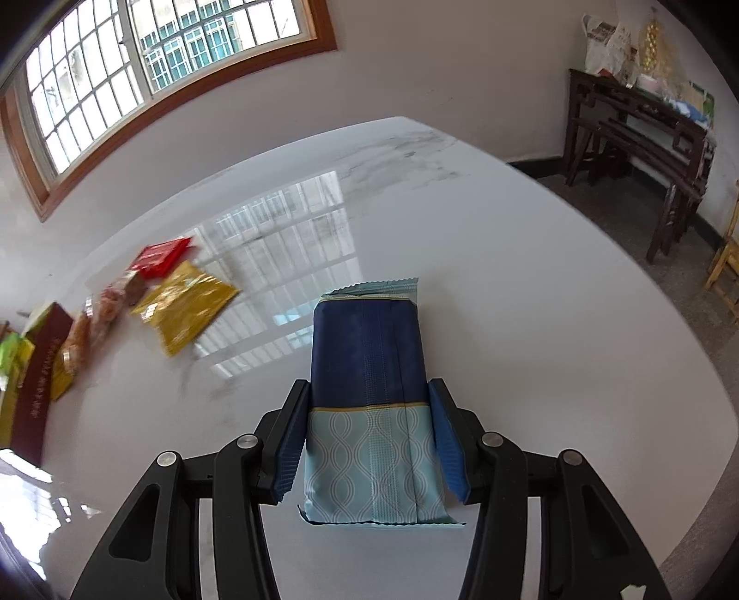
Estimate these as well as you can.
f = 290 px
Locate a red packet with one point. (x=160, y=252)
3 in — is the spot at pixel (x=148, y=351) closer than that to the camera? no
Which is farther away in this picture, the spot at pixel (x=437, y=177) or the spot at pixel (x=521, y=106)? The more distant is the spot at pixel (x=521, y=106).
